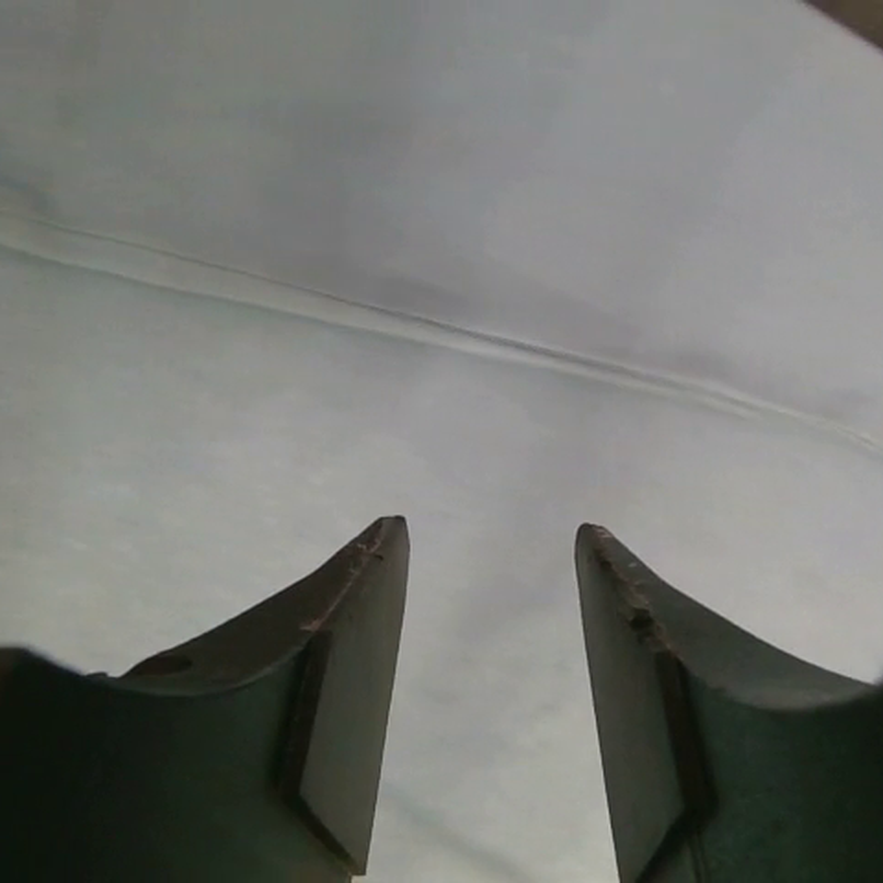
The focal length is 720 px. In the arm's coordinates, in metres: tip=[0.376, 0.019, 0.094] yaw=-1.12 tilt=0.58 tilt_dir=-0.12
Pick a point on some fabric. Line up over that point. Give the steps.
Fabric: pixel (672, 275)
Going straight down, the gripper lands at: (406, 415)
Gap right in the picture ~ 0.088 m
Gap up in the picture ~ 0.040 m
Picture right, in the arm's axes = (cos(yaw), sin(yaw)) = (cos(-1.12), sin(-1.12)) = (0.436, -0.900)
Picture up, in the arm's axes = (-sin(yaw), cos(yaw)) = (0.900, 0.436)
Move = gap right * picture right + gap up * picture up = 0.088 * (0.436, -0.900) + 0.040 * (0.900, 0.436) = (0.074, -0.062) m
Goal = tip + move = (0.376, 0.019) + (0.074, -0.062) = (0.450, -0.043) m
Length of the move = sqrt(0.074**2 + (-0.062)**2) = 0.097 m
Lined up to begin with (within 0.02 m)? 0.097 >= 0.02, so no
